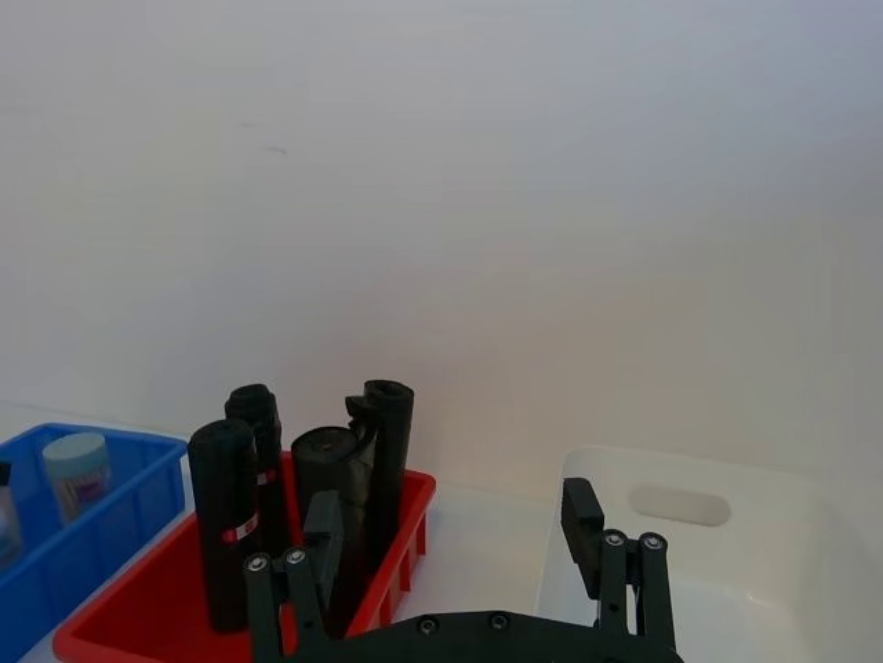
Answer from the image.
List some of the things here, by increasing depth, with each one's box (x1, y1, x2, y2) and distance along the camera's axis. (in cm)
- red plastic basket: [52, 454, 436, 663]; 38.7 cm
- blue plastic basket: [0, 423, 186, 663]; 40.5 cm
- white plastic bin: [537, 448, 883, 663]; 41.9 cm
- clear jar: [43, 432, 110, 523]; 48.7 cm

